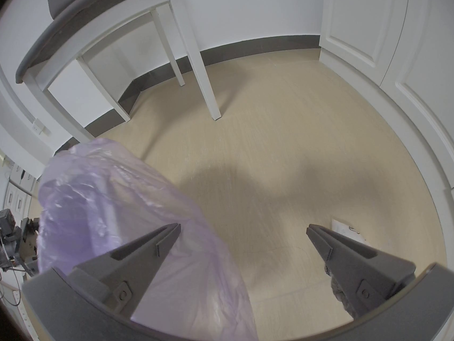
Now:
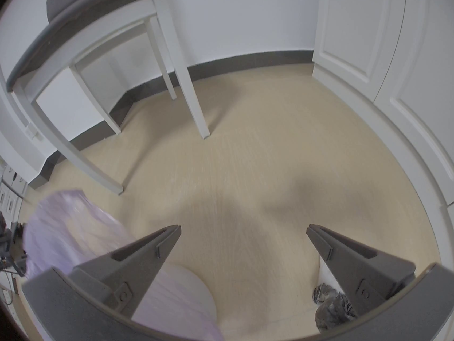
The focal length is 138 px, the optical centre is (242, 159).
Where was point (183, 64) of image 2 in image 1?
[196, 49]
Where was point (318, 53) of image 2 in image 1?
[325, 38]
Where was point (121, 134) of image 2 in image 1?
[130, 121]
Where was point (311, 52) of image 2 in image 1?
[318, 37]
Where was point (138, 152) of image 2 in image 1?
[150, 137]
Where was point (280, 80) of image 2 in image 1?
[287, 64]
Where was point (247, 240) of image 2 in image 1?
[262, 213]
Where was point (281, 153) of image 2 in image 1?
[291, 133]
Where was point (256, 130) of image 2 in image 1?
[266, 112]
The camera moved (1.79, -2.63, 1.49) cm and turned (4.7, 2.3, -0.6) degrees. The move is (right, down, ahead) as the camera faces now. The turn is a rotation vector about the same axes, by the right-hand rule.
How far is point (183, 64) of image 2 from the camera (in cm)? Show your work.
Same point in image 1: (196, 49)
Lens distortion: too large to triangulate
Depth by eye ≈ 25.1 cm
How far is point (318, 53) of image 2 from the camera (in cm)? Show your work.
Same point in image 1: (325, 38)
Lens distortion: too large to triangulate
Depth by eye ≈ 50.2 cm
